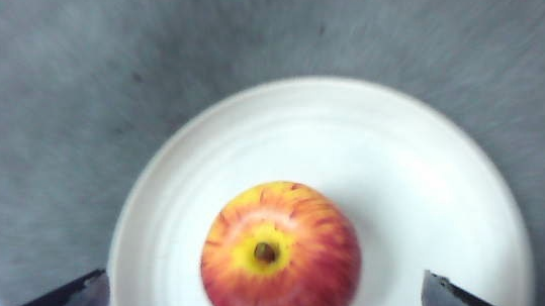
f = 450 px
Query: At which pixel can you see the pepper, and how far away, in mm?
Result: Not in frame
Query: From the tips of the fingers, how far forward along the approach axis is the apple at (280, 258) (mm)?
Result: About 42 mm
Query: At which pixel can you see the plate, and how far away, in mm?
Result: (430, 186), 241 mm
